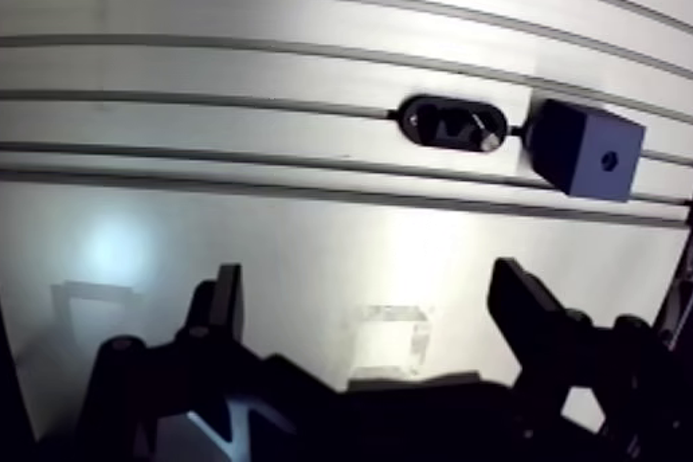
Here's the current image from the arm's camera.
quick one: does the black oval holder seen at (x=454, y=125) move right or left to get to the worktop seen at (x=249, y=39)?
Left.
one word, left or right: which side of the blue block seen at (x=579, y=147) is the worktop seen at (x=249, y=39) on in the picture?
Left.
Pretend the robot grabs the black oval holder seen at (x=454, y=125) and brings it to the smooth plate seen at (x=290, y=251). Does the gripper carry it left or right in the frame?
Left.
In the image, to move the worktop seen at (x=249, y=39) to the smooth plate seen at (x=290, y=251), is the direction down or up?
Down.
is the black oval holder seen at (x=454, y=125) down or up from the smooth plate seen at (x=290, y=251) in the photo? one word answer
Up.
